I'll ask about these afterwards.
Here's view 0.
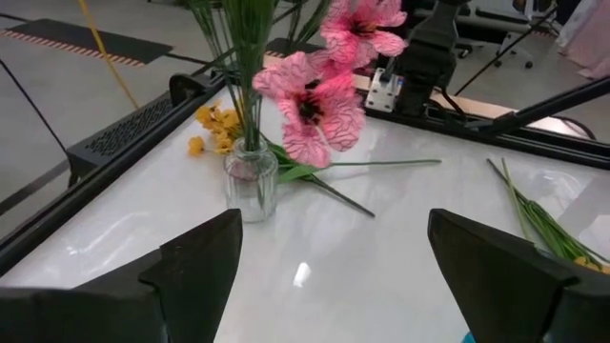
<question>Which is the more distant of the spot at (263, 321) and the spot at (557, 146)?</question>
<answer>The spot at (557, 146).</answer>
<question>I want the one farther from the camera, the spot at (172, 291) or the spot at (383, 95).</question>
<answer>The spot at (383, 95).</answer>
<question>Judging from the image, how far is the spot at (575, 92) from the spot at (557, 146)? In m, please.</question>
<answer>Approximately 0.113m.</answer>
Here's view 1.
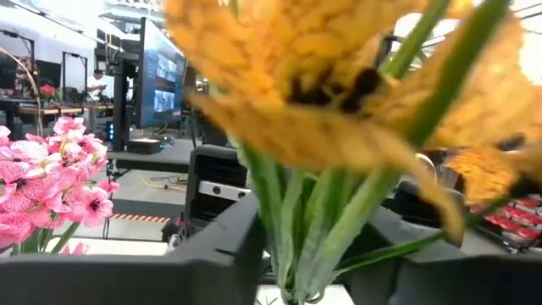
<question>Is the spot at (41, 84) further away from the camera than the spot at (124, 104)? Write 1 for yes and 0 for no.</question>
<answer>1</answer>
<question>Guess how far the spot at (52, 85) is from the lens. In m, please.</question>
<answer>Approximately 4.078m.</answer>
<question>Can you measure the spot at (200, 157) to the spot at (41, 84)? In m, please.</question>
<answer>Approximately 5.058m.</answer>
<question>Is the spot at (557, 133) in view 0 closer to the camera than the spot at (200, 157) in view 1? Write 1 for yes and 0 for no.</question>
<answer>0</answer>
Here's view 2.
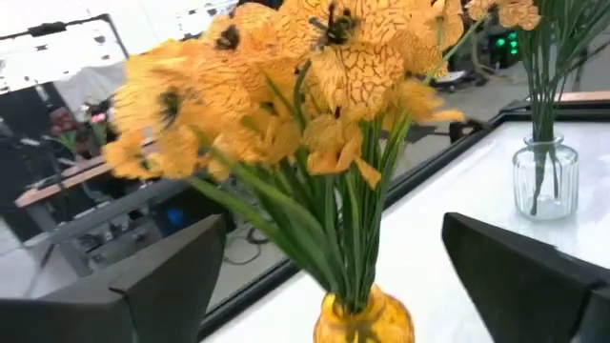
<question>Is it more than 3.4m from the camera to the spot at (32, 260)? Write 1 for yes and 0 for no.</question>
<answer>0</answer>
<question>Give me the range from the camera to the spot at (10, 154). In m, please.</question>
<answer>Approximately 2.262m.</answer>
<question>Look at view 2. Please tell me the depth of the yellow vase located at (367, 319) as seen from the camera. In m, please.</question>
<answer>Approximately 0.214m.</answer>
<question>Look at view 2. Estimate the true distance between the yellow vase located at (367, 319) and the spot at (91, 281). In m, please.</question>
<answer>Approximately 0.193m.</answer>
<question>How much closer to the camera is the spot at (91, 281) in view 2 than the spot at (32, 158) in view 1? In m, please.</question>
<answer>0.148m.</answer>
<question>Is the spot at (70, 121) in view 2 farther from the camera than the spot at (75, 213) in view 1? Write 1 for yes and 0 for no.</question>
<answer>1</answer>
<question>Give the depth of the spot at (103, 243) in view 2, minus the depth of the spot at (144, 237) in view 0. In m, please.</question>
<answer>1.989m.</answer>
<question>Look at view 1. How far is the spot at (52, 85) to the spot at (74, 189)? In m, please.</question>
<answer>Approximately 5.074m.</answer>
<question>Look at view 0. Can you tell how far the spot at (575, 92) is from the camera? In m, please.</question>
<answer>Approximately 0.473m.</answer>
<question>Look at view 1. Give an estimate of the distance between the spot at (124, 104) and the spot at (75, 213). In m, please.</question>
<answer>Approximately 1.085m.</answer>
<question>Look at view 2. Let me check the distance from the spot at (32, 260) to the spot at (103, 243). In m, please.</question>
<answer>Approximately 0.569m.</answer>
